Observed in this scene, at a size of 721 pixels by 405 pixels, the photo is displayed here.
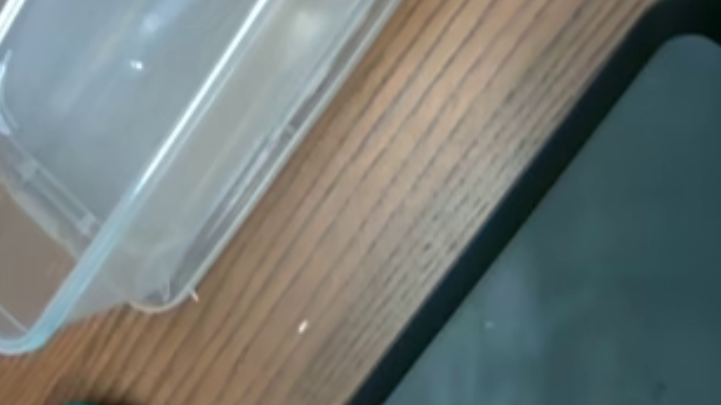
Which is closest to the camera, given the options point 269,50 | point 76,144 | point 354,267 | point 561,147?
point 269,50

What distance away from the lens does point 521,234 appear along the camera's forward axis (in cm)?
32.3

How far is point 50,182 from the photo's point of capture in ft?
1.308

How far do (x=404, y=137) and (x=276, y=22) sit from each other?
8.8 centimetres

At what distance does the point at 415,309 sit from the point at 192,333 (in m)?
0.114

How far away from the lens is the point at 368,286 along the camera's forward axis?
1.143ft

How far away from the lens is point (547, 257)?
12.57 inches

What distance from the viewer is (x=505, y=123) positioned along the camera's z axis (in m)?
0.328

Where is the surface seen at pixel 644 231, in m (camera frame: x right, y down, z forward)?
(0.113, 0.012, 0.308)

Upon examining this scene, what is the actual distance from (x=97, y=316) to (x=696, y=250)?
286 mm

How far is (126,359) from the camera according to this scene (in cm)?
39.0

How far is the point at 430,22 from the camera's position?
337mm

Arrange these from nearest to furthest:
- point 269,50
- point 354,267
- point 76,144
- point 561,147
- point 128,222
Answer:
point 128,222 → point 269,50 → point 561,147 → point 354,267 → point 76,144

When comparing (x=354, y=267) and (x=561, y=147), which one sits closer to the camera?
(x=561, y=147)

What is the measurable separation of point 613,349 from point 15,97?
0.325 metres

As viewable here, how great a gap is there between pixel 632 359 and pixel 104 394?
25.8 centimetres

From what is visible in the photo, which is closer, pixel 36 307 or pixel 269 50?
pixel 269 50

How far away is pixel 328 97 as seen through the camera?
0.352 metres

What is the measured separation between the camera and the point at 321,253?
355 mm

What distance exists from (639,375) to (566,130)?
0.103 m

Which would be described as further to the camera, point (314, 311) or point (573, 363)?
point (314, 311)

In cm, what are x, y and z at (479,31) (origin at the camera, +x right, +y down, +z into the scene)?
(5.1, -7.4, 33.1)

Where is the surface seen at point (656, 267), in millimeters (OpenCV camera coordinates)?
(117, 26, 306)
